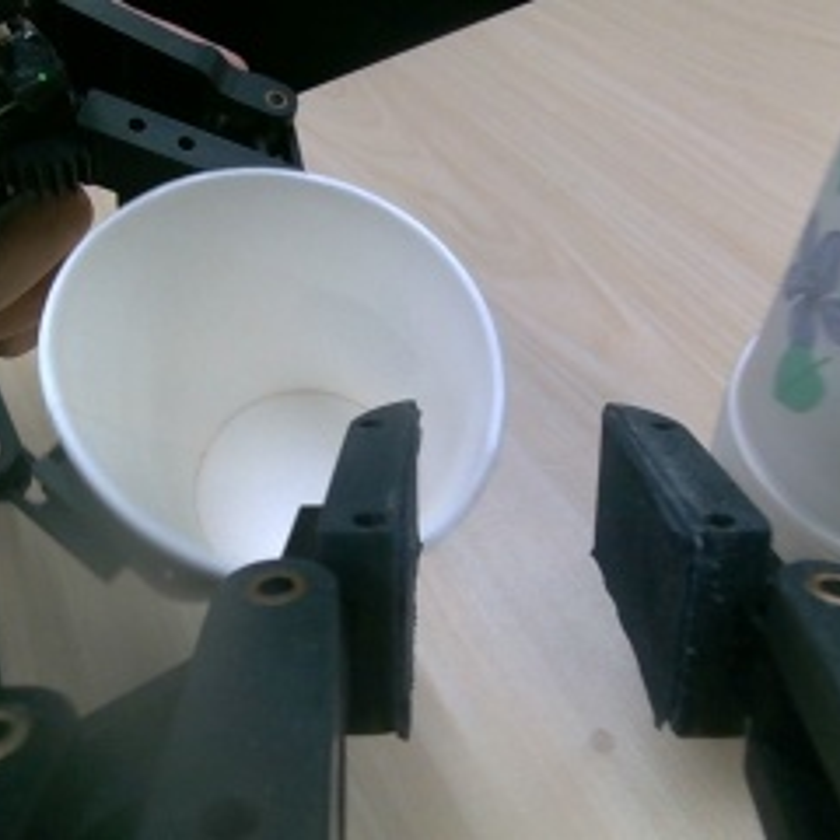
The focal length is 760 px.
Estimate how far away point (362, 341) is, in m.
0.16
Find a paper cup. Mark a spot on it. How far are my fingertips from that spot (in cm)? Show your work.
Where the fingertips would meet: at (503, 463), depth ≈ 11.2 cm
Paper cup: at (267, 306), depth ≈ 15.4 cm
Forward = object depth - fingertip depth = 15.4 - 11.2 = 4.2 cm
Right of the fingertips ≈ -4.4 cm
Down from the fingertips ≈ -2.9 cm
Distance = sqrt(forward^2 + right^2 + down^2) = sqrt(4.2^2 + (-4.4)^2 + (-2.9)^2) = 6.7 cm
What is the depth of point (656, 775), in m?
0.20
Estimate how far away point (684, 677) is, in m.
0.08
